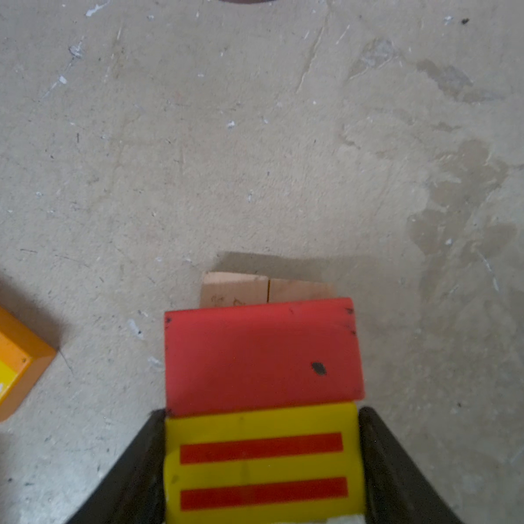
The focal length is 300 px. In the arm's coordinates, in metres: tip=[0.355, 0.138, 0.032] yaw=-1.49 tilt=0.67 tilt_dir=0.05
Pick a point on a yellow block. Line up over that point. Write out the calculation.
Yellow block: pixel (260, 467)
Going straight down, the gripper lands at: (256, 429)
Gap right in the picture ≈ 0.001 m
Gap up in the picture ≈ -0.006 m
Picture right, in the arm's axes = (cos(yaw), sin(yaw)) = (cos(-1.49), sin(-1.49)) = (0.081, -0.997)
Picture up, in the arm's axes = (-sin(yaw), cos(yaw)) = (0.997, 0.081)
Move = gap right × picture right + gap up × picture up = 0.001 × (0.081, -0.997) + (-0.006) × (0.997, 0.081) = (-0.006, -0.001) m
Goal = tip + move = (0.355, 0.138) + (-0.006, -0.001) = (0.349, 0.137) m
Length of the move = √((-0.006)² + (-0.001)²) = 0.006 m
Already lined up (within 0.02 m)? 0.006 < 0.02, so yes
